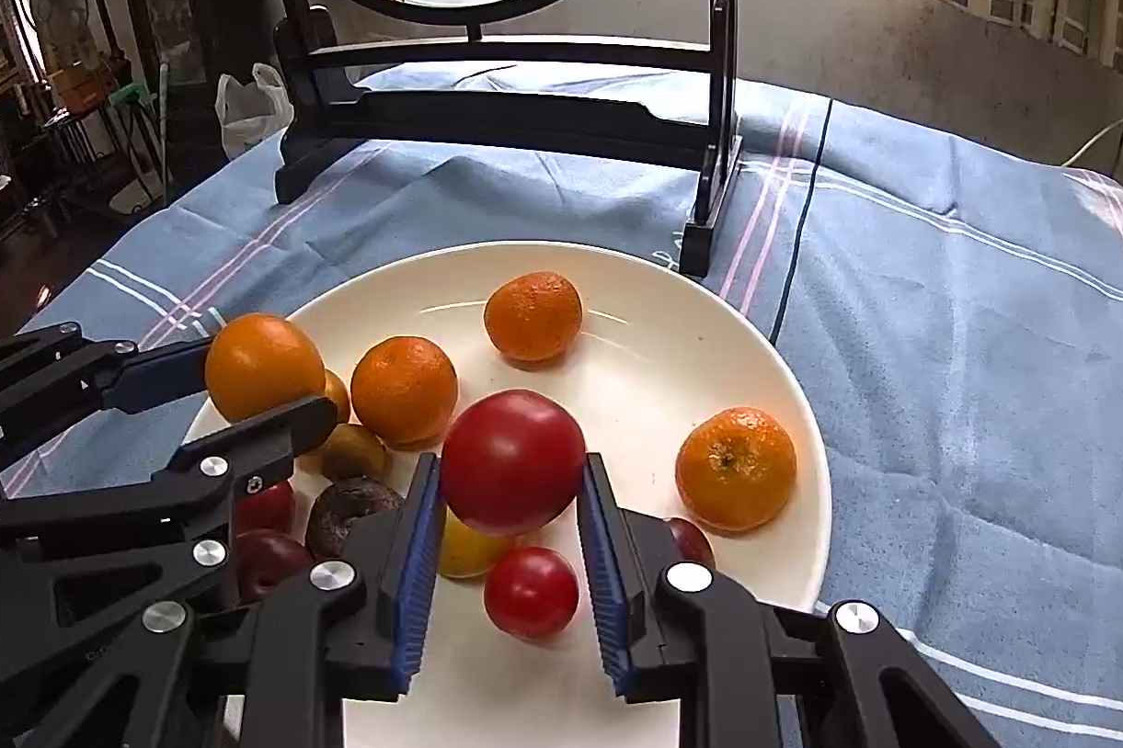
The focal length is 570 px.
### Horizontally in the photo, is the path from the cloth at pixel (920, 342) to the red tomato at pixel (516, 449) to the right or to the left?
left

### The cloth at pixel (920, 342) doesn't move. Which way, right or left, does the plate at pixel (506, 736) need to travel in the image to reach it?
right

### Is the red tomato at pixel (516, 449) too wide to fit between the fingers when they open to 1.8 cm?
yep

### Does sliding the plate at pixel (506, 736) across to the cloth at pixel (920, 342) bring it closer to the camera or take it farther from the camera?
farther

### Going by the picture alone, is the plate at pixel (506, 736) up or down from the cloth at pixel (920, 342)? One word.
down

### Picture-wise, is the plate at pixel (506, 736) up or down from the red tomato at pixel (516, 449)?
down

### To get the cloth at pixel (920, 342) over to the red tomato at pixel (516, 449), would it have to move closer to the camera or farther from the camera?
closer

